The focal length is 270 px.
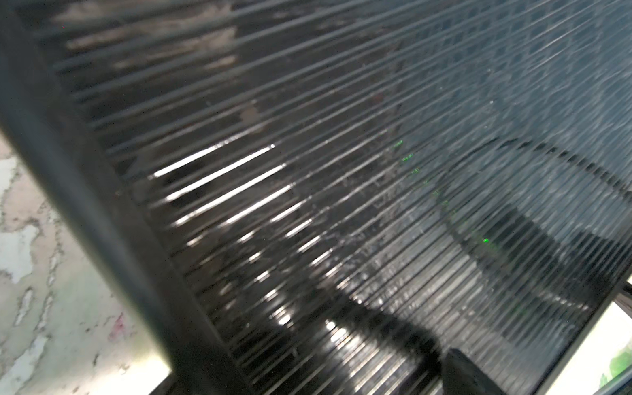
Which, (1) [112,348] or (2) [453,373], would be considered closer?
(2) [453,373]

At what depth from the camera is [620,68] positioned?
0.442 ft

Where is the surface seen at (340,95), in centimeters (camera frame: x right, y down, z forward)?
(0.8, -3.0, 8.5)

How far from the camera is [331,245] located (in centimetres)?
9.6

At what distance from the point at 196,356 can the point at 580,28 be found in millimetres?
199

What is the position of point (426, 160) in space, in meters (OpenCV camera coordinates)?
(0.042, -0.013, 0.101)

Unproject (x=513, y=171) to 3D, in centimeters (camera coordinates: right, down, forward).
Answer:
(8.8, -1.1, 11.8)

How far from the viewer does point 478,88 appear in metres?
0.103

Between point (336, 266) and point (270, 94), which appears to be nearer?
point (270, 94)

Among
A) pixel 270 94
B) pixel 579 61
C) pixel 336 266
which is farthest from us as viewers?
pixel 579 61

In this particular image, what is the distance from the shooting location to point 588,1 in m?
0.119

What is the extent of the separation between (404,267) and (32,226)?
13.5 cm

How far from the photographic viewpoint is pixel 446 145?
0.337 feet

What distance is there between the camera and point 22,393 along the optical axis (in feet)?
0.328

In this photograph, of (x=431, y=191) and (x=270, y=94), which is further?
(x=431, y=191)

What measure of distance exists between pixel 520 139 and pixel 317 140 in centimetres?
9.5

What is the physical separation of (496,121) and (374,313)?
8.9cm

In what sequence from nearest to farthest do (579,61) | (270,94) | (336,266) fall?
(270,94) < (336,266) < (579,61)

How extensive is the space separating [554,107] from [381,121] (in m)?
0.093

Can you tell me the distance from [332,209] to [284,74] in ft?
0.140

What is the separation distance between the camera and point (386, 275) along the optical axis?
0.351 feet

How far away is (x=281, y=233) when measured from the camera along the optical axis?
0.089 metres

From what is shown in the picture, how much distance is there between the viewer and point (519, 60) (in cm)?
10.9
